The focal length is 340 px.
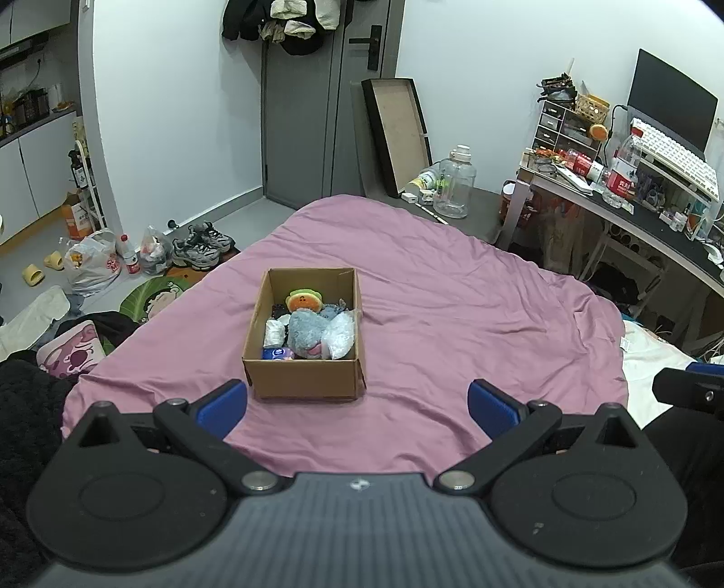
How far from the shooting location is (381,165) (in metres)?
1.052

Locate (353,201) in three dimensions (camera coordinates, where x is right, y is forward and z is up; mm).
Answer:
(-16, 941, 287)

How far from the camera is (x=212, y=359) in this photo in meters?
0.517

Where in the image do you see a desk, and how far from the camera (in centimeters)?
(639, 215), 66.6 centimeters

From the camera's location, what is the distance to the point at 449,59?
1.006 metres

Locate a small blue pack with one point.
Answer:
(277, 354)

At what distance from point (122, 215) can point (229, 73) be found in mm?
854

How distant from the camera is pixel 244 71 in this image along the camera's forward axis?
135.5cm

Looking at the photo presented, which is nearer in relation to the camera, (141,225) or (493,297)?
(493,297)

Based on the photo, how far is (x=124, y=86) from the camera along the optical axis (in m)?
0.896

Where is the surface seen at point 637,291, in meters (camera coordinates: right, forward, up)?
(1.081, 0.978, 0.042)

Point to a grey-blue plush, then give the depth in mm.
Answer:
(306, 334), 472 mm

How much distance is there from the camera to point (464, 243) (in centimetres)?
81.8

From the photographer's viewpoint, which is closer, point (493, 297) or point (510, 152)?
point (493, 297)

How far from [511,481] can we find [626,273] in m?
1.422

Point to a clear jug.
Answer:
(454, 183)

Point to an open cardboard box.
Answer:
(304,382)

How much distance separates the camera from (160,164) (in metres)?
1.252

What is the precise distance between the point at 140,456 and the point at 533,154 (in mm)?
1084

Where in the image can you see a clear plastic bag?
(340, 335)

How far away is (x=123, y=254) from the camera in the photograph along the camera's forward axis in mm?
1233

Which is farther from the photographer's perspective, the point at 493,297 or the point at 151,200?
the point at 151,200

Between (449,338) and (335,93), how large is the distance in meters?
1.305
